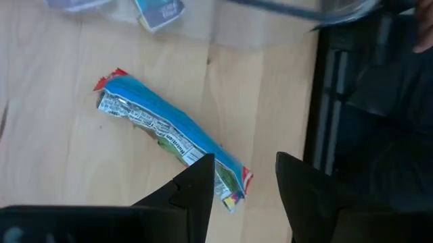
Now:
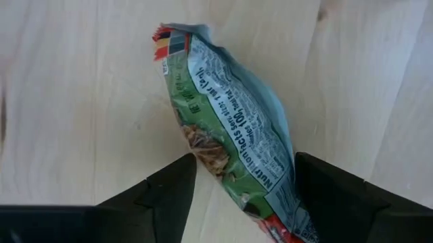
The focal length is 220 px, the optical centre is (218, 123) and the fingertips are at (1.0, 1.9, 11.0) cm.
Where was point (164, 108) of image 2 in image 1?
[116, 117]
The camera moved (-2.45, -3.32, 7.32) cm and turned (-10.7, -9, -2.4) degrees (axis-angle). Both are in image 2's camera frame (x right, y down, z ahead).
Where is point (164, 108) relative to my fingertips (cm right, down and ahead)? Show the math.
Same point in image 1: (116, 117)
Lens distortion: small
Corrected for the turn = (116, 117) rotated by (10.7, 9, 2.4) degrees = (155, 73)
Shift in y = 73 − 108 = -35 px
Pixels from centre = 73 − 123 = -50 px
Depth = (focal length × move down − pixels from centre × move ahead) ÷ shift = (220 × (-3.32) − (-50) × 7.32) ÷ (-35) = (-730.4 − (-366)) ÷ (-35) = -364.4 ÷ (-35) = 10.4 cm
Right of the camera = (x − centre x) × depth ÷ focal length = (164 − 218) × 10.4 ÷ 220 = -2.6 cm
Down from the camera = (y − centre y) × depth ÷ focal length = (108 − 123) × 10.4 ÷ 220 = -0.7 cm
From the fingertips = (right, down, depth) − fingertips = (-2.6, -0.7, 10.4) − (1.0, 1.9, 11.0) = (-3.6, -2.6, -0.6) cm
Is that point where the fingertips would close? no
